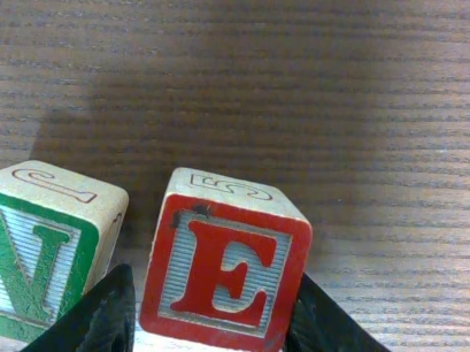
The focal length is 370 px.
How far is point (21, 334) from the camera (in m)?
0.075
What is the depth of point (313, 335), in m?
0.066
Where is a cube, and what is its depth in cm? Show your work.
Location: (235, 230)
Endpoints: (153, 246), (300, 279)
Apparent size = sqrt((300 - 153)**2 + (279 - 246)**2) = 151 px
Physical size ~ 3.0 cm
Depth = focal length * physical size / apparent size = 370 * 3.0 / 151 = 7.4 cm
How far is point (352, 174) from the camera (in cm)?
10.2
